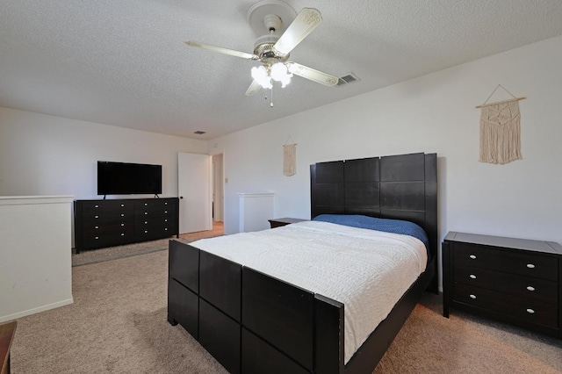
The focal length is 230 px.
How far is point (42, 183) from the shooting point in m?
4.01

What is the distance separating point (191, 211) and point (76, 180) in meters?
2.33

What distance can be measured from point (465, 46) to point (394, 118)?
0.95 m

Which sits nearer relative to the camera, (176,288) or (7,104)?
(176,288)

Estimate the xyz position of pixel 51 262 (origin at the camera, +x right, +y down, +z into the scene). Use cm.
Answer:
(-228, 75, 226)

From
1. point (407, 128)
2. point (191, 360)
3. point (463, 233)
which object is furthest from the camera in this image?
point (407, 128)

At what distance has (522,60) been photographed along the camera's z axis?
215 cm

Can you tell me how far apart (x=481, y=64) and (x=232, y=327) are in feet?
10.9

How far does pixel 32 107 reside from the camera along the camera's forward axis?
366cm

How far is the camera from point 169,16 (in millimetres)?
1731

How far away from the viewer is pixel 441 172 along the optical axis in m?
2.58

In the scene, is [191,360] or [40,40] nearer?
[191,360]

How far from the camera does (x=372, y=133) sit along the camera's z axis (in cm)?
312

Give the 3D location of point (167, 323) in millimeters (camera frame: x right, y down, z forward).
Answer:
(-986, 1184, 1971)

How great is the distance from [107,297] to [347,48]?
352cm

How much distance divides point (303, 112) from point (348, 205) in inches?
72.1

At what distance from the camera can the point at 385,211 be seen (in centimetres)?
287

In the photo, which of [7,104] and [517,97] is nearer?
[517,97]

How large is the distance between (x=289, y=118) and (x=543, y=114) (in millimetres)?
3149

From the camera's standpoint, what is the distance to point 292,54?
2240 millimetres

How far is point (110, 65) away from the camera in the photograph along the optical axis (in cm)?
239

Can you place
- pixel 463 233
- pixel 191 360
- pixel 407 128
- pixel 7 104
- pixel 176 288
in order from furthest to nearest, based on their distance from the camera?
1. pixel 7 104
2. pixel 407 128
3. pixel 463 233
4. pixel 176 288
5. pixel 191 360

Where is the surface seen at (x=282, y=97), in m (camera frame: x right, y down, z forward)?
(0.02, -1.31, 3.31)
